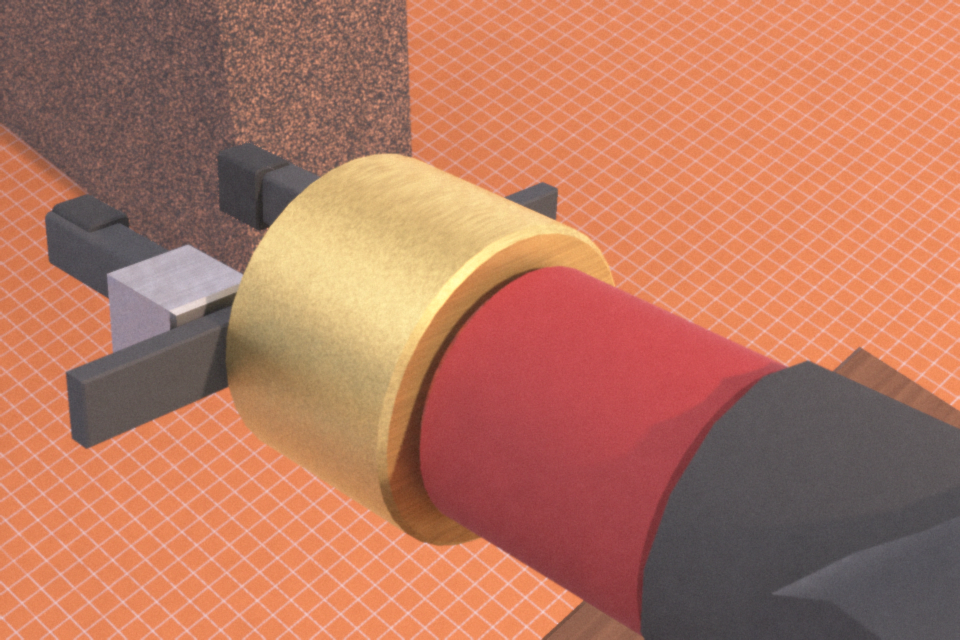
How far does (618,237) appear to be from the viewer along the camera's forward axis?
1.789 meters

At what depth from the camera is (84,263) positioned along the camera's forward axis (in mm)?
374

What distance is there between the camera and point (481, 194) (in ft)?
1.102

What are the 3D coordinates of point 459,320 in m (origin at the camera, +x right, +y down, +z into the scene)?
(-0.004, 0.000, 0.313)

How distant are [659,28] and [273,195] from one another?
1.673m

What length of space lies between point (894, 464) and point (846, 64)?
5.855 ft

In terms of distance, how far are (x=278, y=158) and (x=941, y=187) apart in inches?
60.61

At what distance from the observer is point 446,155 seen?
1.873m

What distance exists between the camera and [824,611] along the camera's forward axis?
0.777 ft

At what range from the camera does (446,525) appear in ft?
1.098

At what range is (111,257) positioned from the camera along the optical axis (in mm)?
365

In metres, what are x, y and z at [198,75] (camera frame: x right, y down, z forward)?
(-0.248, -0.215, 1.483)

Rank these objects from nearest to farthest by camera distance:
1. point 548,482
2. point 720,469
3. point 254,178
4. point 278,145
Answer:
1. point 720,469
2. point 548,482
3. point 254,178
4. point 278,145

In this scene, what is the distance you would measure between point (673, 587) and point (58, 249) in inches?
6.95

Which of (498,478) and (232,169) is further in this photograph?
(232,169)

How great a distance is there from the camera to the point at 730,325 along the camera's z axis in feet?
5.597

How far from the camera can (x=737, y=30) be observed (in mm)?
2021

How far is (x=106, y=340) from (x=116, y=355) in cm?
139.9

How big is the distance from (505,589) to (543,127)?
61.4 cm

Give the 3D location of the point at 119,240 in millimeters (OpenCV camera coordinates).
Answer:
(-79, -17, 369)

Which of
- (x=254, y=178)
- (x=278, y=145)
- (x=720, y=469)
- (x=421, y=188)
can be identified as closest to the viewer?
(x=720, y=469)

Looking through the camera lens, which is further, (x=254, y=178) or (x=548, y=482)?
(x=254, y=178)

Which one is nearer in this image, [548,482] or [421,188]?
[548,482]
